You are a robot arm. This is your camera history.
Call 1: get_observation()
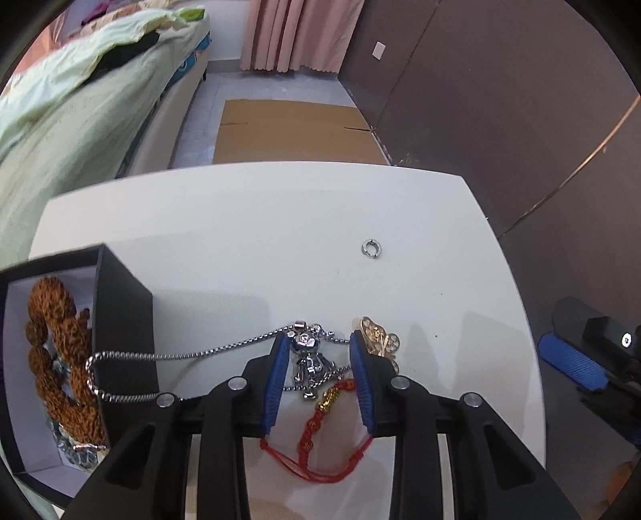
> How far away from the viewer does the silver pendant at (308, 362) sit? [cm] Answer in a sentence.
It's roughly 12.4 centimetres from the lens.
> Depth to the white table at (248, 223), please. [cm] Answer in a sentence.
The depth is 15.3 centimetres.
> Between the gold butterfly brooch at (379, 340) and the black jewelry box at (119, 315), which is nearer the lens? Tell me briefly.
The black jewelry box.
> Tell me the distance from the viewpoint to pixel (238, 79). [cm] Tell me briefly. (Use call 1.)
Somewhere near 103.3 centimetres.
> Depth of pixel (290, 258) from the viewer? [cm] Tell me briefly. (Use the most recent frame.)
About 14.9 centimetres from the camera.
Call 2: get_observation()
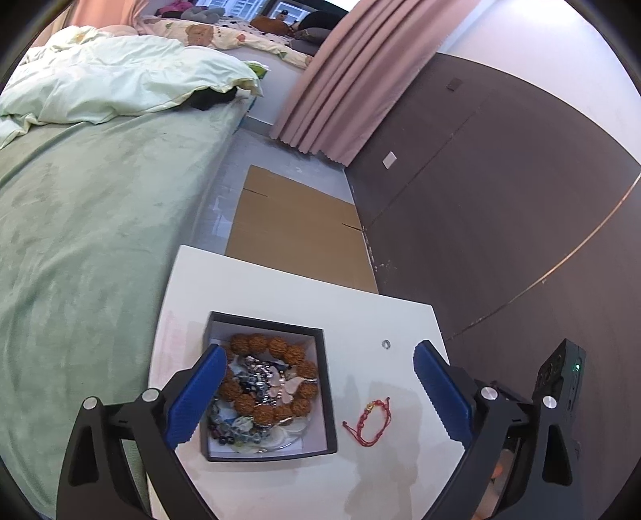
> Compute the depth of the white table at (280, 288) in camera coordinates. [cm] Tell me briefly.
About 30.3 centimetres.
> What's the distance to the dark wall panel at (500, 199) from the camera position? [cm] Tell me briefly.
Close to 65.3 centimetres.
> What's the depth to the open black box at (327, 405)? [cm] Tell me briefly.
Estimated at 19.0 centimetres.
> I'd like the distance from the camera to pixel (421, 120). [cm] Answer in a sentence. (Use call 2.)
Pixel (421, 120) sits about 107.9 centimetres away.
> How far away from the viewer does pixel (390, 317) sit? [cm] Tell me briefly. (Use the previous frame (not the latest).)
14.8 centimetres.
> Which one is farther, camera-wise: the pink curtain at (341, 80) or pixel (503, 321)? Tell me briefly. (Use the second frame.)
Looks like the pink curtain at (341, 80).
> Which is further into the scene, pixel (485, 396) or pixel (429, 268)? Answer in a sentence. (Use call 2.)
Pixel (429, 268) is further away.
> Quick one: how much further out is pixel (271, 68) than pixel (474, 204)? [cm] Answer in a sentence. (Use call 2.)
Pixel (271, 68) sits 34.9 centimetres further back.
